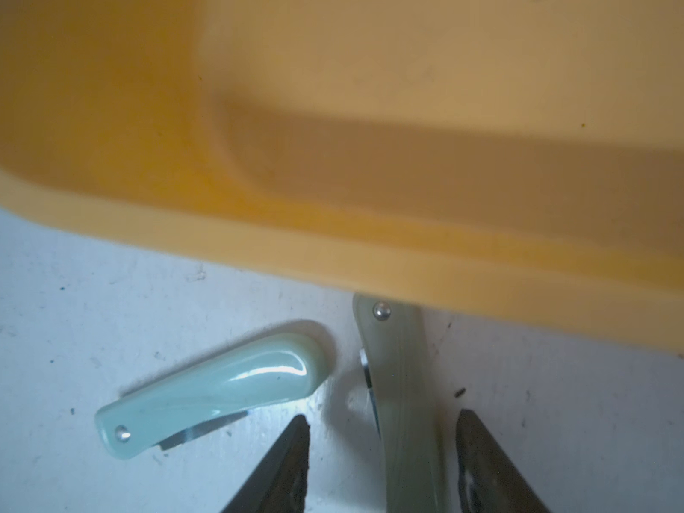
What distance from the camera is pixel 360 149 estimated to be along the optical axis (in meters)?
0.097

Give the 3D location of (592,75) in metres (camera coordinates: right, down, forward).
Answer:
(0.074, -0.050, 0.082)

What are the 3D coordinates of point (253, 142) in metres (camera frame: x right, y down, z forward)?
(-0.030, -0.036, 0.101)

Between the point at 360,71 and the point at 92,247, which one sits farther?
the point at 92,247

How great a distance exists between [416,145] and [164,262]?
10.2cm

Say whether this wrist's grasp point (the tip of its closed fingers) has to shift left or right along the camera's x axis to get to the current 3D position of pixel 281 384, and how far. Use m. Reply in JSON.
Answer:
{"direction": "left", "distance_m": 0.029}

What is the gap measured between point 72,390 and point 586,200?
0.203 meters

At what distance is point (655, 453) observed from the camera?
7.6 centimetres

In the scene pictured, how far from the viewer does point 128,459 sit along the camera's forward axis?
118 mm

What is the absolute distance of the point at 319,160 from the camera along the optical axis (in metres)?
0.099

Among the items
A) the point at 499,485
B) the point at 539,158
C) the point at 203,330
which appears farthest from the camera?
the point at 203,330

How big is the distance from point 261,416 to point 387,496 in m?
0.050

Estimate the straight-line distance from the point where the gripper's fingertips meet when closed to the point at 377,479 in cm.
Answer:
1.6

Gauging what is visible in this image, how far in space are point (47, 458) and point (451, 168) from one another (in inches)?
7.80

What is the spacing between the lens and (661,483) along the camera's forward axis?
76 millimetres

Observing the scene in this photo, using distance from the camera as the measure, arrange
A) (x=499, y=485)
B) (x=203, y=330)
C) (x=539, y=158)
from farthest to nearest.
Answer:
(x=203, y=330) > (x=539, y=158) > (x=499, y=485)

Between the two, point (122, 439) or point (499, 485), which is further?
point (122, 439)

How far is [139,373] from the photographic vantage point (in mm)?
117

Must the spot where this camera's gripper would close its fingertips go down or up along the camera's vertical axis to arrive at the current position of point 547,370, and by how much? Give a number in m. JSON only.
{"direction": "up", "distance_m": 0.021}

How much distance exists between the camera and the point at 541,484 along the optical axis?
0.082m

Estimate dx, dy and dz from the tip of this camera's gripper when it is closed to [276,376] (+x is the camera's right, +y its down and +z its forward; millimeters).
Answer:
(-31, -16, 3)

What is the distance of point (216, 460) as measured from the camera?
0.108 metres

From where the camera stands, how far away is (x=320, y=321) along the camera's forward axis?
0.326 feet

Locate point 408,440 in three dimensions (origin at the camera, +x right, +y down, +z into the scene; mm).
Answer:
(22, 55, 90)

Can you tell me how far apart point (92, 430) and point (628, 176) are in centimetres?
21.2

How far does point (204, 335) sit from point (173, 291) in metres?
0.020

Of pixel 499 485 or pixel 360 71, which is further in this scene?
pixel 360 71
